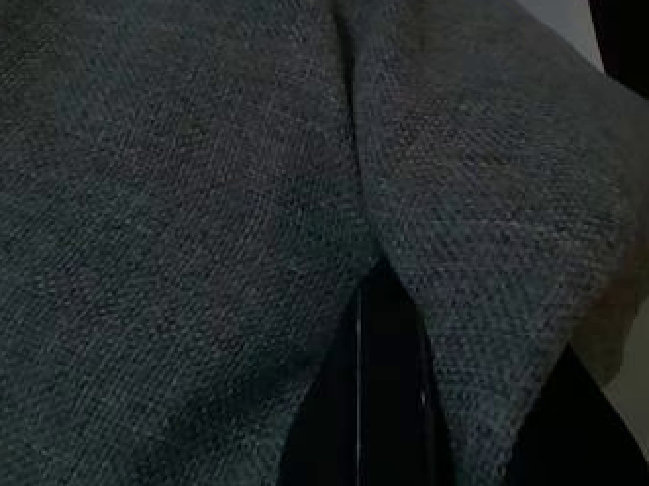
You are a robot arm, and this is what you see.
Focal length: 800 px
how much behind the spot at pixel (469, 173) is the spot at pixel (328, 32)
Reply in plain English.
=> The spot at pixel (328, 32) is farther by 2.4 centimeters.
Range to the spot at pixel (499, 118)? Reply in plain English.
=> I'd say 9.7 centimeters.
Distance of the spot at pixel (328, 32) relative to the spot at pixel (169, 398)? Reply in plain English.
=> About 5.6 centimeters.
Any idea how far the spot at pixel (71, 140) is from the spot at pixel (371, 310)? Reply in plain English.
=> Close to 5.0 centimeters.
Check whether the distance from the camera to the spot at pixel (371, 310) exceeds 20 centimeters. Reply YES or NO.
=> NO.
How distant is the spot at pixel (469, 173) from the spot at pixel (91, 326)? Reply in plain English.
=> About 4.7 centimeters apart.
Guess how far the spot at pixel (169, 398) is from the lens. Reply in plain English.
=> Close to 9.3 centimeters.
